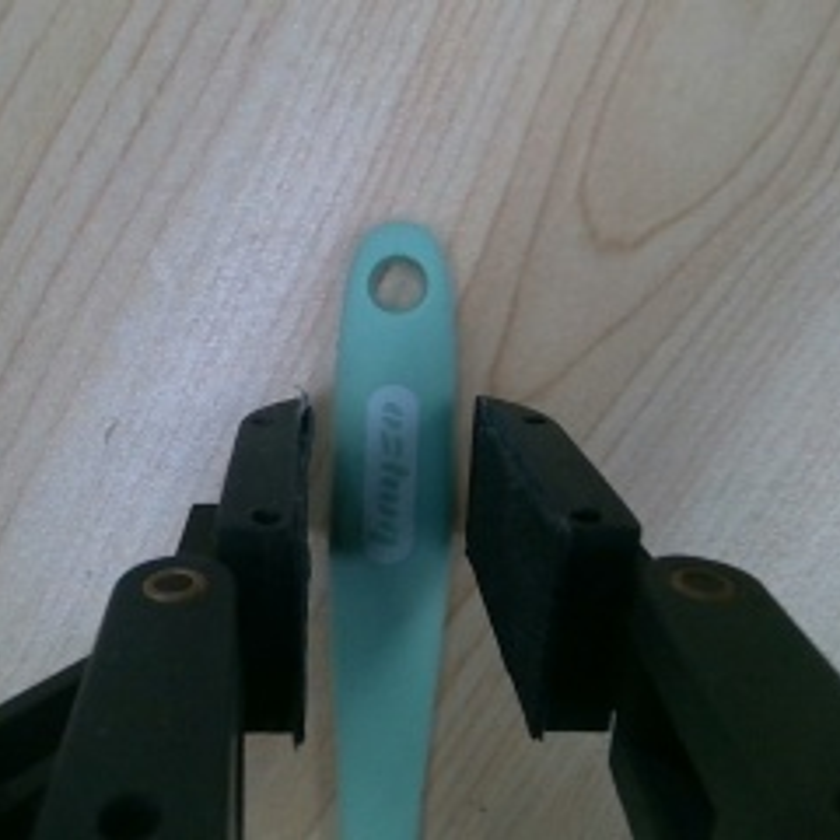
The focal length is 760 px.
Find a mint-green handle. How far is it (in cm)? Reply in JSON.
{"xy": [397, 348], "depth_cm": 10.1}
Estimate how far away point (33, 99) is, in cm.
11.2
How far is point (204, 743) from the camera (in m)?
0.052
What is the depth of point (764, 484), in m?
0.109
